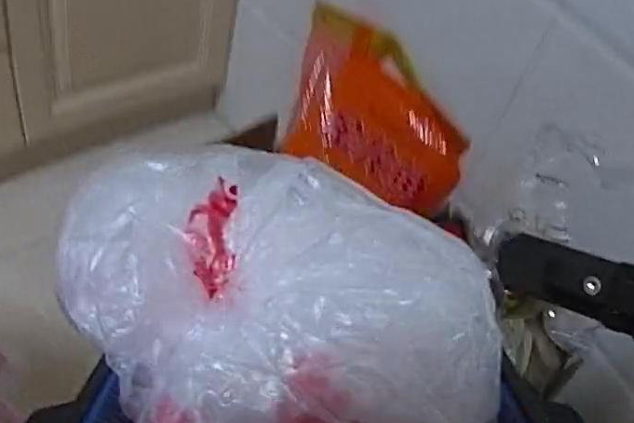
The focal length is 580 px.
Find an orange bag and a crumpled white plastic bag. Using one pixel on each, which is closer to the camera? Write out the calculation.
Orange bag: pixel (370, 123), depth ≈ 75.3 cm
Crumpled white plastic bag: pixel (287, 337), depth ≈ 10.4 cm
Comparison: 10.4 < 75.3
Answer: crumpled white plastic bag
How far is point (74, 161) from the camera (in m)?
1.044
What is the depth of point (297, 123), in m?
0.795
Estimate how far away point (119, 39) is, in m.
0.904
